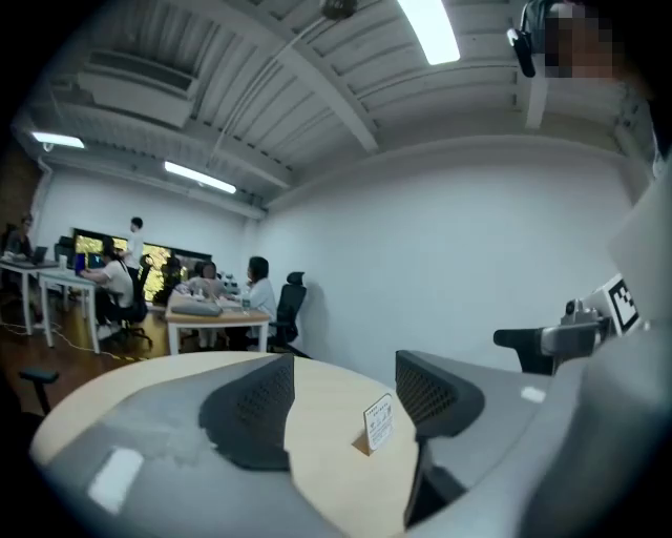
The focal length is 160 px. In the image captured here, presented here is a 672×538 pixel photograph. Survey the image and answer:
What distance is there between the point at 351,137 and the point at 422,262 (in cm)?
175.7

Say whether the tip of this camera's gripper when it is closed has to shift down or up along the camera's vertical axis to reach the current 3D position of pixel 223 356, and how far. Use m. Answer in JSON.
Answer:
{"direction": "down", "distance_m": 0.279}

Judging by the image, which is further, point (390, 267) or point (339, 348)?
point (339, 348)

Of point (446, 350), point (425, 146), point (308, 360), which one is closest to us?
point (308, 360)

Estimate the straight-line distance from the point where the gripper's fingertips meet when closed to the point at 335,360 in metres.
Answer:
1.831

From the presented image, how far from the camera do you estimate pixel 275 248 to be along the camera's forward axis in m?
2.719

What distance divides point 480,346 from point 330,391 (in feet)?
3.821

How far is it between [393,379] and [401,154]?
2.259 m

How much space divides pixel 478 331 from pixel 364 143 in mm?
2038

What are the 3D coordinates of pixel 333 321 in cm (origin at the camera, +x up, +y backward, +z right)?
(-53.0, -176.2, -9.2)

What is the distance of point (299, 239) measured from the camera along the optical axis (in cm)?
229.8

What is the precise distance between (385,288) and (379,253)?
1.116 feet

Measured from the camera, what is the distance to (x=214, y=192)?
239.8cm

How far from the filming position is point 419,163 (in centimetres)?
131.0

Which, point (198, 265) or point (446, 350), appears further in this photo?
point (198, 265)

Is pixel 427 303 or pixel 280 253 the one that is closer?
pixel 427 303

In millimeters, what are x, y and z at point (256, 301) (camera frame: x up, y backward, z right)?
(-254, -1401, -808)

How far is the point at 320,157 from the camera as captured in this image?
2.046 meters

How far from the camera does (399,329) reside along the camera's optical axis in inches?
51.55

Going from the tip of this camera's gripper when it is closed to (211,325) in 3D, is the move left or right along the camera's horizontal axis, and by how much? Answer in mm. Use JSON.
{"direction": "left", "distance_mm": 890}

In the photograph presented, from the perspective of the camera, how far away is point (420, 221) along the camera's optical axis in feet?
4.226

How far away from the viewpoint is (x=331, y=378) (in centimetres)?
54.0

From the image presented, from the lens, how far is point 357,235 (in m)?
1.679

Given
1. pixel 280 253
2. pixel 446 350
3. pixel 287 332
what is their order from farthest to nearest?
pixel 280 253
pixel 287 332
pixel 446 350

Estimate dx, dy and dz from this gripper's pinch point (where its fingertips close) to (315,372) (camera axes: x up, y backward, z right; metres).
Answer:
(-0.337, -0.460, -0.111)

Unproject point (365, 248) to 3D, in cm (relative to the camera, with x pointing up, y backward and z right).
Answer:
(26.6, -160.3, 25.0)

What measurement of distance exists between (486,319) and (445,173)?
128.2 cm
